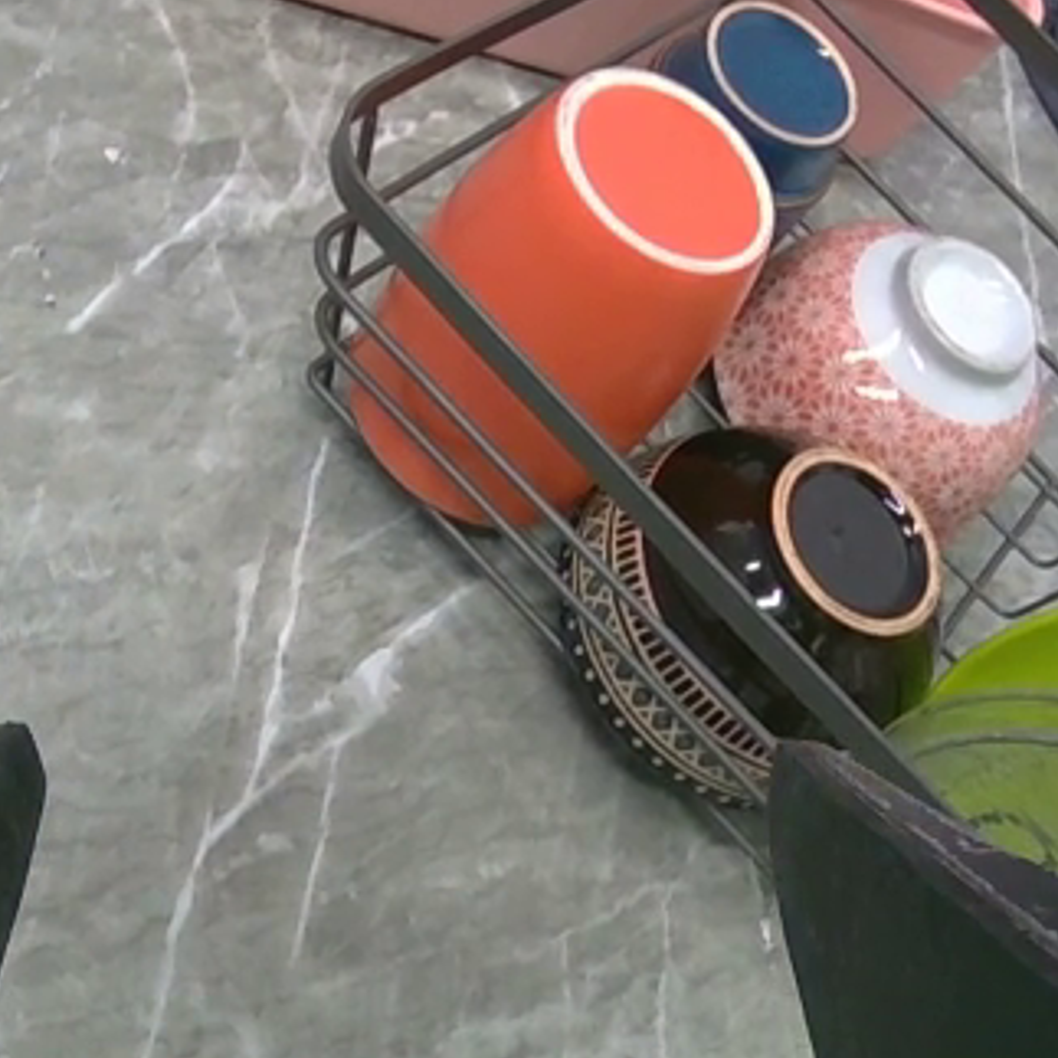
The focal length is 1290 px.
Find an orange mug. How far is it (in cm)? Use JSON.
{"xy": [610, 224], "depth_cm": 27.6}
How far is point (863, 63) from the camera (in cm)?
47.3
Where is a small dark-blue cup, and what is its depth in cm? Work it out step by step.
Location: (764, 63)
Endpoints: (711, 17), (838, 163)
Apparent size = sqrt((838 - 711)^2 + (163 - 17)^2) = 194 px
Physical size: about 5.4 cm
Depth = focal length * physical size / apparent size = 1290 * 5.4 / 194 = 35.9 cm
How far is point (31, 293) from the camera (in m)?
0.363
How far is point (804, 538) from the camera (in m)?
0.323
